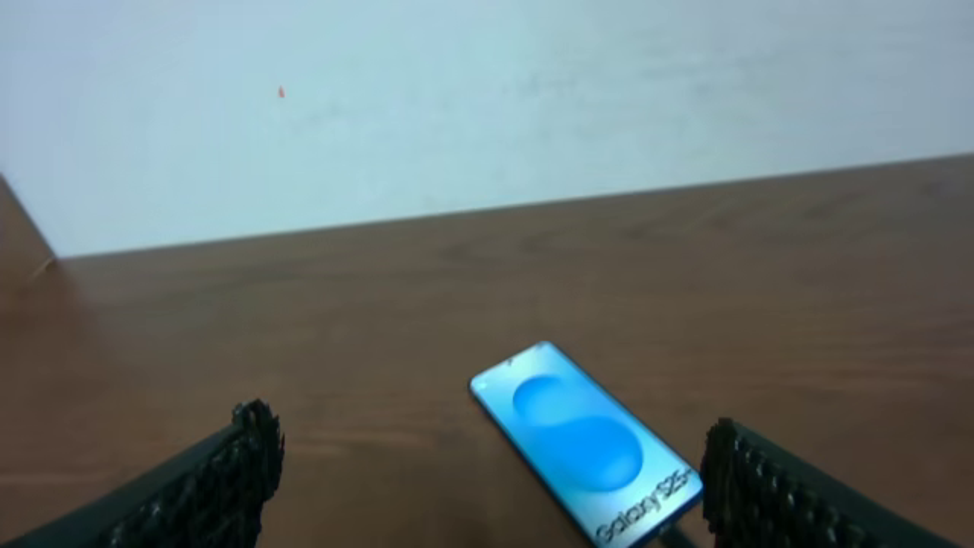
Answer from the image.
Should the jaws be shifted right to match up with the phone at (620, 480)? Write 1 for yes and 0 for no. 1
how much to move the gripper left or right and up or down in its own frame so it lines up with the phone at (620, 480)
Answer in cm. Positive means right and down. 7.4, 15.5
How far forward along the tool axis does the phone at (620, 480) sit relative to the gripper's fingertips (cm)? 12.8
